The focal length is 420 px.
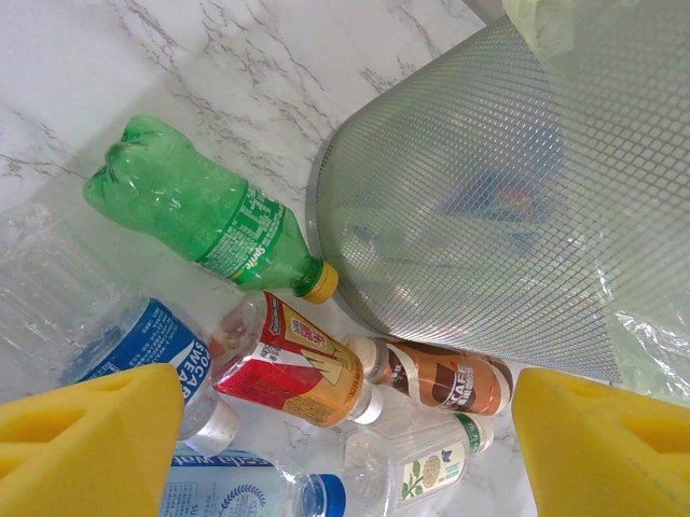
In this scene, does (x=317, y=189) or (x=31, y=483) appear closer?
(x=31, y=483)

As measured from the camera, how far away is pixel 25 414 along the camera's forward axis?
0.230 ft

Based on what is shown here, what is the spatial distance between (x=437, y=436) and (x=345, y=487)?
0.081 m

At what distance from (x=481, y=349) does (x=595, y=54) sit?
18.3 cm

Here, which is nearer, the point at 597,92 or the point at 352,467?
the point at 597,92

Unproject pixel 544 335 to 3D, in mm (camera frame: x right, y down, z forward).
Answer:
(99, 39, 207)

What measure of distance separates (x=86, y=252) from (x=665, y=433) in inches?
8.80

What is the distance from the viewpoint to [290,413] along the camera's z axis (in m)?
0.268

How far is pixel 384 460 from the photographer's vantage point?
297mm

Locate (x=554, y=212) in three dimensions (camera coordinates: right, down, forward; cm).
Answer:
(8.5, -1.8, 16.9)

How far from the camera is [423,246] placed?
0.238 metres

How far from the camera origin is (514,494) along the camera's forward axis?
0.475 metres

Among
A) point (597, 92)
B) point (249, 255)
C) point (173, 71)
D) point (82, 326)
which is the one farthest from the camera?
point (173, 71)

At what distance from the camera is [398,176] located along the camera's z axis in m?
0.250

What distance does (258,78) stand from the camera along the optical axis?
32.1cm

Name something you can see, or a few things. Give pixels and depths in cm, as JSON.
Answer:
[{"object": "green bottle", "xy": [206, 221], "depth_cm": 23.2}]

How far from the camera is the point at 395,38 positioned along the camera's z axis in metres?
0.414

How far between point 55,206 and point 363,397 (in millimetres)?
230
